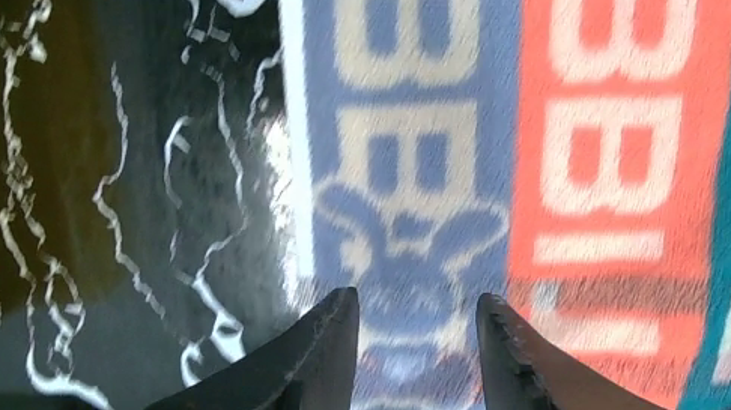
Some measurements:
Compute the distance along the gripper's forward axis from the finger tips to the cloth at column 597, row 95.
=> Moving straight along its axis, the tool tip reaches the level of the cloth at column 597, row 95 after 58 millimetres.
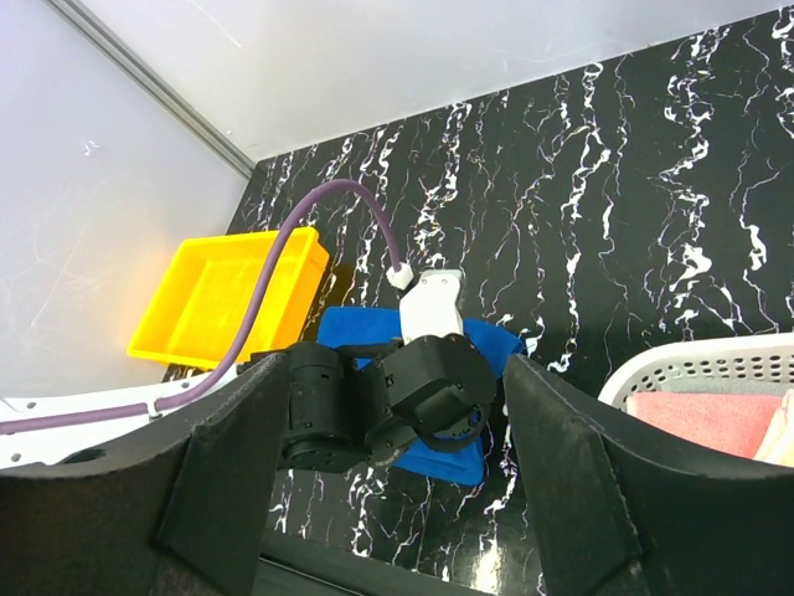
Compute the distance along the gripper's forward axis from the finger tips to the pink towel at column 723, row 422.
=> Moving straight along its axis, the tool tip reaches the level of the pink towel at column 723, row 422 after 68 millimetres.
